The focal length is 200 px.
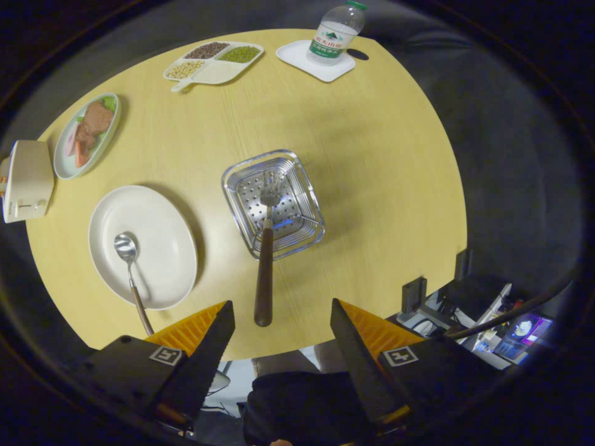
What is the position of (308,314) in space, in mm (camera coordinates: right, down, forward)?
(20, 171, 299)

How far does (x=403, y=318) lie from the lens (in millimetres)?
1269

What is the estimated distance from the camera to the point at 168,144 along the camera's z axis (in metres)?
0.24

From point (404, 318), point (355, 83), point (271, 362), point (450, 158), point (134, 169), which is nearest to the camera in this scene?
point (134, 169)

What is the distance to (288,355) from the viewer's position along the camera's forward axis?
45.6cm

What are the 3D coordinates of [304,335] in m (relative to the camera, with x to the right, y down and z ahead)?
(0.013, 0.222, 0.300)

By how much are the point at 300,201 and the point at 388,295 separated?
250 millimetres

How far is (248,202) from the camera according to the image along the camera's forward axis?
262 millimetres

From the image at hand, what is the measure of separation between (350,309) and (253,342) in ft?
0.86

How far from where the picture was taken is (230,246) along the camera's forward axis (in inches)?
10.79

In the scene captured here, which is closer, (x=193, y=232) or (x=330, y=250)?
(x=193, y=232)

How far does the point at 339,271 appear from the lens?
0.990 feet

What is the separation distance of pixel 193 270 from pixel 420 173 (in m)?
0.42

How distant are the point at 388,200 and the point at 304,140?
0.17 metres

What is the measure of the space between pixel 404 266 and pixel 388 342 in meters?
0.28

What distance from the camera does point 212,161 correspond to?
0.26 m

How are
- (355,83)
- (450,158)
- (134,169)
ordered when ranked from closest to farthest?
(134,169) < (355,83) < (450,158)

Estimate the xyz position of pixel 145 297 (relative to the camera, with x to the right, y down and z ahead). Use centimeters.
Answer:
(-24.6, 13.6, 24.1)

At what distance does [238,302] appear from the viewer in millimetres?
281

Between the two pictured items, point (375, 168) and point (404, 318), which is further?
point (404, 318)

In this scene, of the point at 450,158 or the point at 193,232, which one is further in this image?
the point at 450,158

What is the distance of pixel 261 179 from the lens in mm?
262

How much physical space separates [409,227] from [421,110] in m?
0.31
